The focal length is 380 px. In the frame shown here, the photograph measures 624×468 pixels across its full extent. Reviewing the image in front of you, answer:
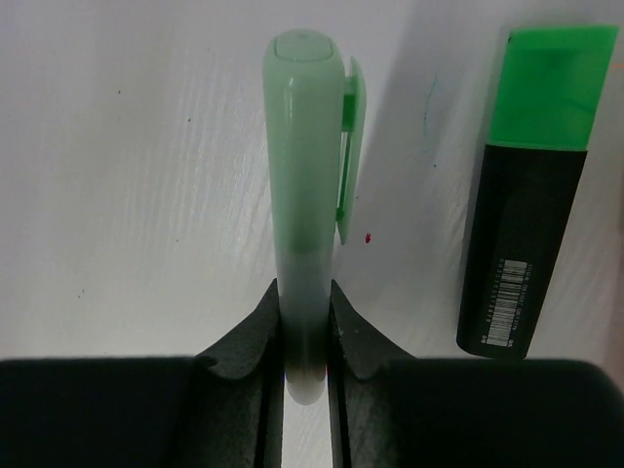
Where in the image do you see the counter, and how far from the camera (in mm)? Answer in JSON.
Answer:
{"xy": [147, 146], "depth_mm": 156}

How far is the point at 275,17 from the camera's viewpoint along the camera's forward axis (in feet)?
0.426

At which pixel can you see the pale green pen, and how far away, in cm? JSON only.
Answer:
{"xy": [304, 146], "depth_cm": 7.2}

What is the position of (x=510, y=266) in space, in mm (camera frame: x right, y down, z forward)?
(64, 10, 120)

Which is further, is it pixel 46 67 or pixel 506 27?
pixel 46 67

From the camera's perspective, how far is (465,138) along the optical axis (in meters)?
0.126

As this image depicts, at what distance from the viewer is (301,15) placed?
12.8 cm

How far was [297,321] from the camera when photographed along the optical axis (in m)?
0.102

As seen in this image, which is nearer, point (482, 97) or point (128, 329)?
point (482, 97)

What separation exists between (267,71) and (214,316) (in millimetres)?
127

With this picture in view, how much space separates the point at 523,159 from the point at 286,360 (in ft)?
0.297

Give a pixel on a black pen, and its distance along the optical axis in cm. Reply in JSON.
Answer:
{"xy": [526, 235], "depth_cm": 11.6}

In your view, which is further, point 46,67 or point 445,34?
point 46,67

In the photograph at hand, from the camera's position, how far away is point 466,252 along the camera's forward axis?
0.444ft

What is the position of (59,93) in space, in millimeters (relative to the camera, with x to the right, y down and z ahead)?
(-106, -60, 159)

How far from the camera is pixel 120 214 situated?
0.553 feet

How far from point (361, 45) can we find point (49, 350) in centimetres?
21.7

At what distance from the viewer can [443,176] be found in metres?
0.131

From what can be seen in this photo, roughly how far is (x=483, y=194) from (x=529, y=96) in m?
0.031

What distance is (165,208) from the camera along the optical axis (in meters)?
0.162
